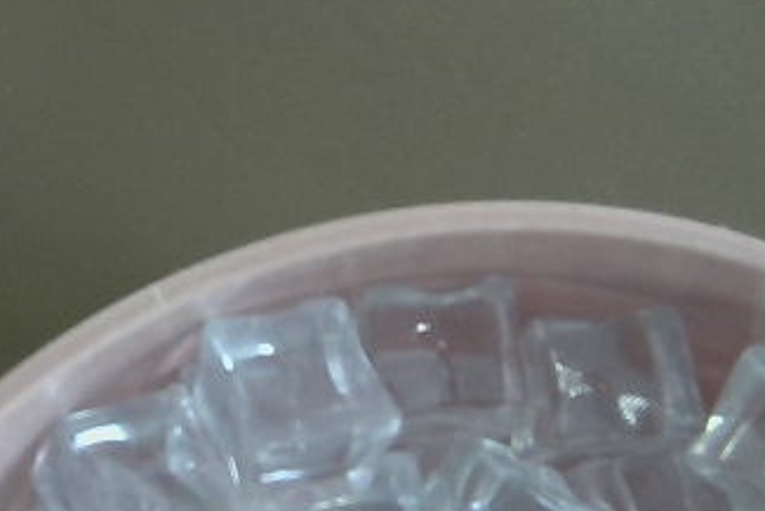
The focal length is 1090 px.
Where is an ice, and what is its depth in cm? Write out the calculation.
Pixel: (300, 417)
Edge pixels: (263, 317), (301, 504)
Apparent span = sqrt((301 - 263)^2 + (504 - 317)^2) = 191 px
True span: about 2.8 cm
Distance from the camera = focal length * true span / apparent span = 1090 * 2.8 / 191 = 16.0 cm
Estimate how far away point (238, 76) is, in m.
0.23
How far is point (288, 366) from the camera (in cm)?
15.9
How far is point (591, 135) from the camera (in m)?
0.23
